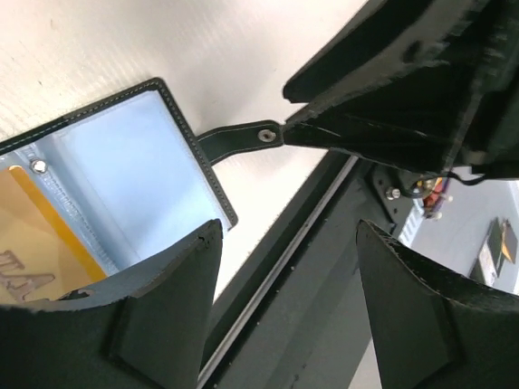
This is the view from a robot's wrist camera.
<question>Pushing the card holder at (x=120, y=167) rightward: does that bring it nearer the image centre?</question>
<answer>yes</answer>
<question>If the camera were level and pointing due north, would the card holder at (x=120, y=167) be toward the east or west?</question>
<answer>west</answer>
